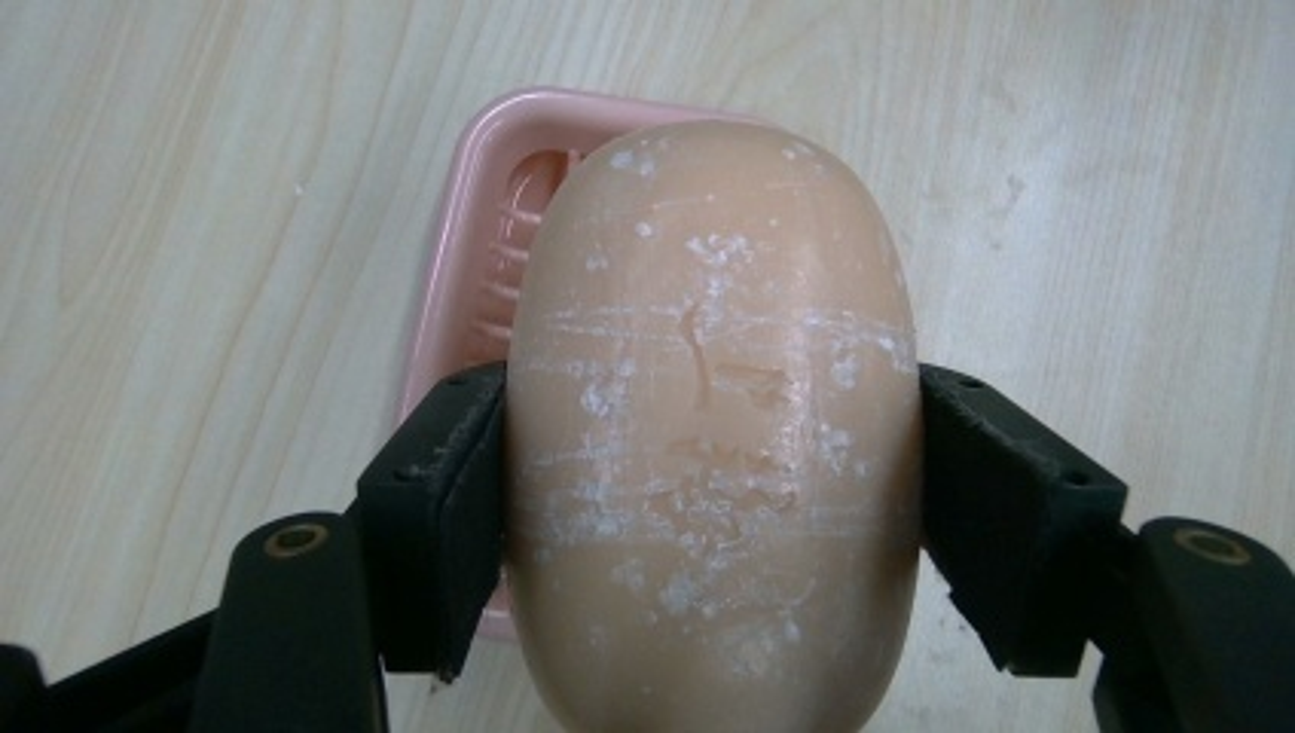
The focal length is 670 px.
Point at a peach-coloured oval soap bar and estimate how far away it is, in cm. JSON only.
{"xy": [716, 419], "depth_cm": 7.4}
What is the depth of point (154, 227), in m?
0.19
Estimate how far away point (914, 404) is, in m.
0.09
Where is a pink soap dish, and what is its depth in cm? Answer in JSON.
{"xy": [526, 138], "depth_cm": 16.5}
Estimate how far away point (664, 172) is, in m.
0.08
